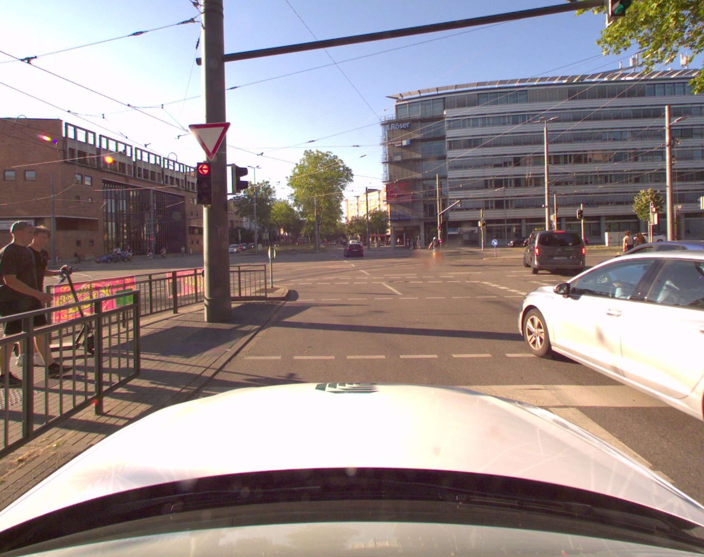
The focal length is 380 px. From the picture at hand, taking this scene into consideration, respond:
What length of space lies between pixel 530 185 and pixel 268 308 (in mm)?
59315

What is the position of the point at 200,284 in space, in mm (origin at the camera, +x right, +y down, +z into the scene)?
(-3865, 148, 9476)

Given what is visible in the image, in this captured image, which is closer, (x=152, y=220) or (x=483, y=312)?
(x=483, y=312)

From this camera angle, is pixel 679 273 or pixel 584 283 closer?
pixel 679 273

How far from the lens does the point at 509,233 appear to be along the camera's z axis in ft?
198

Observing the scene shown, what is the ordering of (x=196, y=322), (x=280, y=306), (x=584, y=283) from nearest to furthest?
(x=584, y=283) → (x=196, y=322) → (x=280, y=306)

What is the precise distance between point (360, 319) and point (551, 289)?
11.8 feet

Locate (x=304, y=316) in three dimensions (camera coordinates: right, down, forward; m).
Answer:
(-1.02, 0.77, 7.98)

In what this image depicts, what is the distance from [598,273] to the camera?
13.4ft

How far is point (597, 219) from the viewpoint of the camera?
59.0m

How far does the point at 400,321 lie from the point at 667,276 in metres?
4.50

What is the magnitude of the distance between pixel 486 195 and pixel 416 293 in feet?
173

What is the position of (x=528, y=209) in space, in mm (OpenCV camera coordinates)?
(27202, -10660, 58229)

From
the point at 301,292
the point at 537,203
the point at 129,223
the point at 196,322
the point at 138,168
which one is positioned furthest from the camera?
the point at 138,168

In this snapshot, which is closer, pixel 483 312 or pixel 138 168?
pixel 483 312

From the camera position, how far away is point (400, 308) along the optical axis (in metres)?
8.68

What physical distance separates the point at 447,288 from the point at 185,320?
7847 mm

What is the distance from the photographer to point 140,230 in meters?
64.4

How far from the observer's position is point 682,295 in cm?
348

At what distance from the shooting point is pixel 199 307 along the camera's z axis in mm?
9270

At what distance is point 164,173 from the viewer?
74732mm

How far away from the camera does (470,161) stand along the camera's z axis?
5845cm

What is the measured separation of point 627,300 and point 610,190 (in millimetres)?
66522
